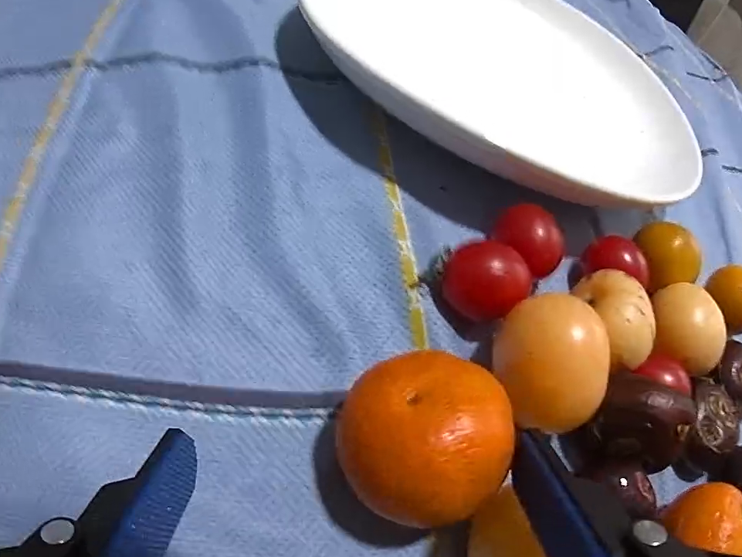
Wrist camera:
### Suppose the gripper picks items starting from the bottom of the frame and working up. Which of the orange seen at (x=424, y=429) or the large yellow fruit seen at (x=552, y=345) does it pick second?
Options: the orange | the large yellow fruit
the large yellow fruit

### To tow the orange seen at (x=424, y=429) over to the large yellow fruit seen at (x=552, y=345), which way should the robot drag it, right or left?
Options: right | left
right

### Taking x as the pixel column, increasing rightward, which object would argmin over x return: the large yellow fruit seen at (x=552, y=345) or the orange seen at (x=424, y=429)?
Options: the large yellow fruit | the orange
the orange

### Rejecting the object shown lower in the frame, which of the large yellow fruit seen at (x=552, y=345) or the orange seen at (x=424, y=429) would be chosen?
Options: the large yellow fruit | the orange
the large yellow fruit

